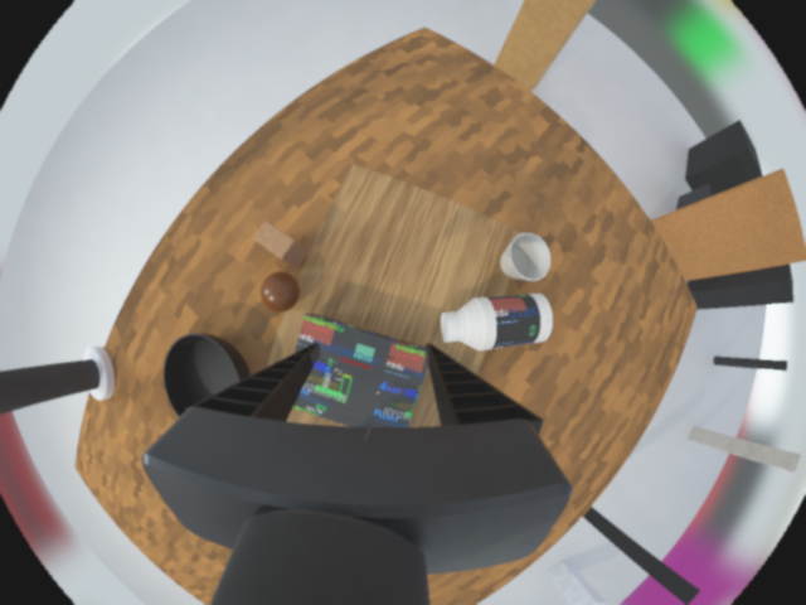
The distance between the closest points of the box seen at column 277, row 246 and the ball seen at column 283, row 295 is 0.9 cm.
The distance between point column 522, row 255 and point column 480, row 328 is 12.3 cm.
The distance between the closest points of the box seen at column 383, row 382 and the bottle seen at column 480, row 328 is 1.8 cm.
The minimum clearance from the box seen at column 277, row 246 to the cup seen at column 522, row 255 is 21.5 cm.
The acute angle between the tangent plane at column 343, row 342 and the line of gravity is 90 deg.
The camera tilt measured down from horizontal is 84 deg.
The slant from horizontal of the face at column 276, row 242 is 0 deg.
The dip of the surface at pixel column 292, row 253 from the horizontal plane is 89 deg.
